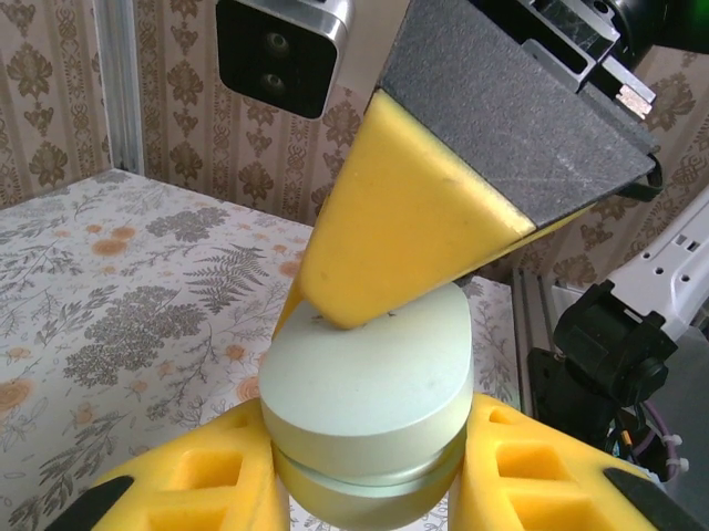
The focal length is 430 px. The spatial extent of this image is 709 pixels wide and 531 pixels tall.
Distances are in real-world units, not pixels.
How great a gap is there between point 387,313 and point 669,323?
0.351 meters

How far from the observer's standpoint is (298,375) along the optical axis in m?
0.075

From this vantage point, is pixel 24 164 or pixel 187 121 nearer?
pixel 24 164

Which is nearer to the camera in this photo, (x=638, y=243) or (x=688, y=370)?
(x=688, y=370)

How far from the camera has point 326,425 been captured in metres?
0.065

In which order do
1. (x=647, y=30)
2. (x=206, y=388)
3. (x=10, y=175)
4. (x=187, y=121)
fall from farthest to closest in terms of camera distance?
(x=187, y=121), (x=10, y=175), (x=206, y=388), (x=647, y=30)

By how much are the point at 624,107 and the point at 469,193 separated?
0.227ft

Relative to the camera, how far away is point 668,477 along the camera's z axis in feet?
1.349

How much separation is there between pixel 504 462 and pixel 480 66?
6.8 centimetres

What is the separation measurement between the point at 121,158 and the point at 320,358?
0.869m

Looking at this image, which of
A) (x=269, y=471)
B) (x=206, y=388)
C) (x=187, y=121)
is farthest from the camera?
(x=187, y=121)

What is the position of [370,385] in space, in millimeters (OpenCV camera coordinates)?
(2, 19, 70)

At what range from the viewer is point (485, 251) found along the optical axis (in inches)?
2.75

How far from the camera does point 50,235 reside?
55.4 centimetres

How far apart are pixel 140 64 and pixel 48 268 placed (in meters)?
0.419

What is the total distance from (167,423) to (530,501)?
368 millimetres

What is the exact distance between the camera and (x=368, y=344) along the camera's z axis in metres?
0.080

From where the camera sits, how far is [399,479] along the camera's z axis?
69 mm

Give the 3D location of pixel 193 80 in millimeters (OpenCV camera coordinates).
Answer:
(-276, -312, 718)

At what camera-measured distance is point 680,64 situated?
0.538 meters

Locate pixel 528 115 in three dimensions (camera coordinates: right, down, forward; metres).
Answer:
(0.030, -0.026, 0.075)

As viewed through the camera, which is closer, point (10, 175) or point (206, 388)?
point (206, 388)

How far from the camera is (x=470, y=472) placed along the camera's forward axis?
0.062 meters
